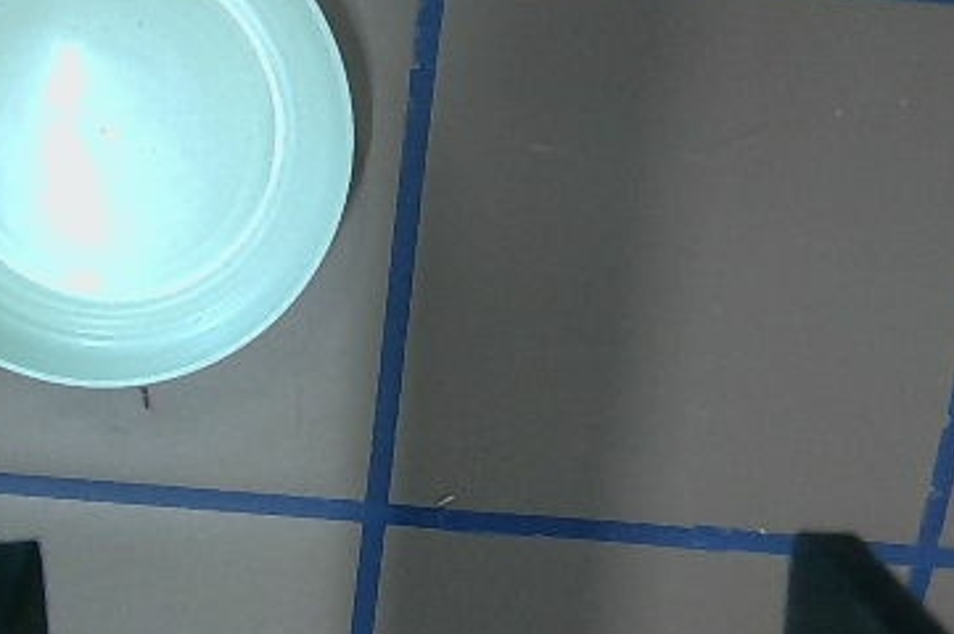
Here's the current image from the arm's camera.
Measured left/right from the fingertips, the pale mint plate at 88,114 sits 111 mm left.
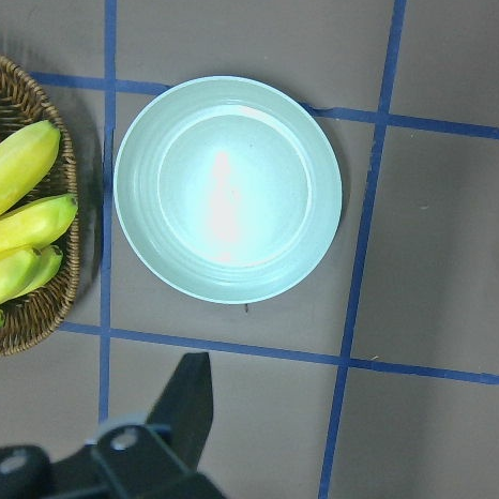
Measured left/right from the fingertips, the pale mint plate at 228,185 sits 103 mm left.
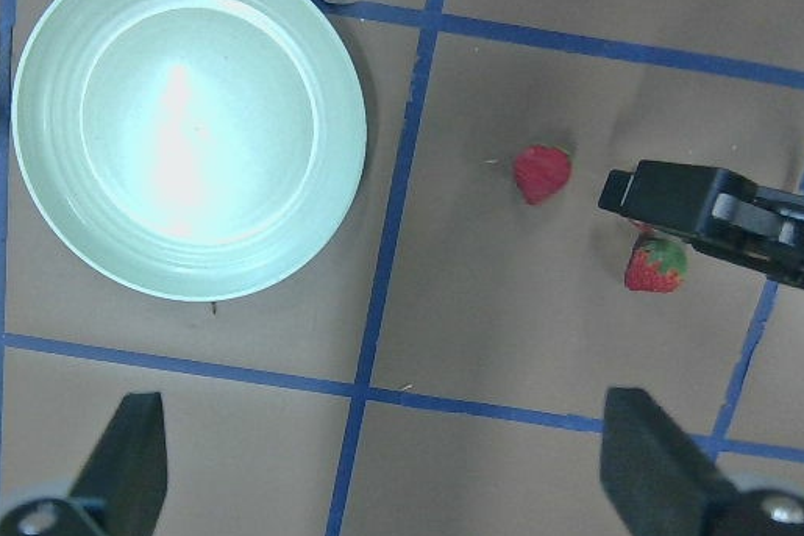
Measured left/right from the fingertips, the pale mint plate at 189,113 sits 98 mm left.
